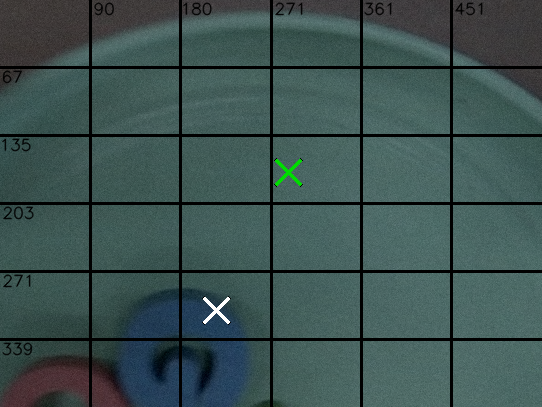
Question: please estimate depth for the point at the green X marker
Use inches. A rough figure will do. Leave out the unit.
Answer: 7

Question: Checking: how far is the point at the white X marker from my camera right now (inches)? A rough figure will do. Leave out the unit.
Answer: 7

